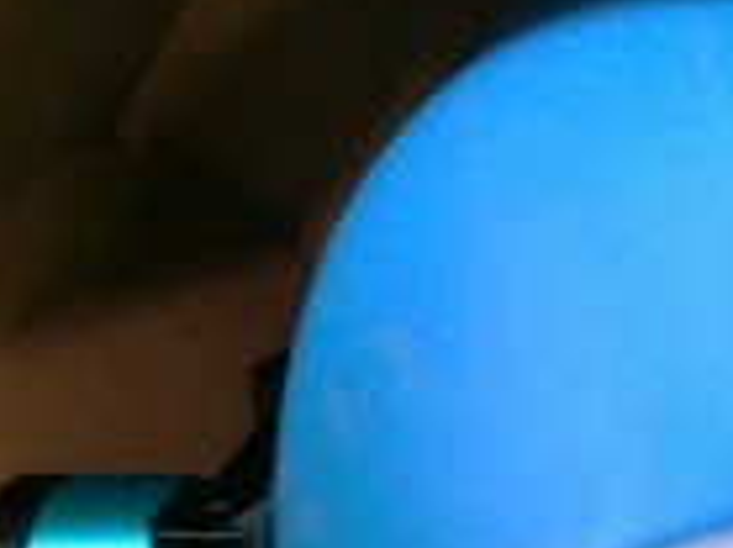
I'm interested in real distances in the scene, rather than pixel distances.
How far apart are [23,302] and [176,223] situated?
0.174ft

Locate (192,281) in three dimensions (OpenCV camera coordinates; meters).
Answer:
(-0.026, 0.002, 0.186)

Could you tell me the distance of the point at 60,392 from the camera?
0.139 metres

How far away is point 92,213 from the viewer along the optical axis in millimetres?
187

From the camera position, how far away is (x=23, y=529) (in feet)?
0.282

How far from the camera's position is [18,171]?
0.571 ft

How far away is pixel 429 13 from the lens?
0.694ft

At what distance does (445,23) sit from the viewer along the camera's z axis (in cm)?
21.1

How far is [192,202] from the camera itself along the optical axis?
8.43 inches

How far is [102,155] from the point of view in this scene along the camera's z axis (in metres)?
0.209

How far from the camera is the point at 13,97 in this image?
0.154 metres

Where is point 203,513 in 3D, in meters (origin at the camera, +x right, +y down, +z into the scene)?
(-0.011, 0.018, 0.086)

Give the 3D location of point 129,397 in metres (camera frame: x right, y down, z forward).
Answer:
(-0.028, 0.015, 0.148)
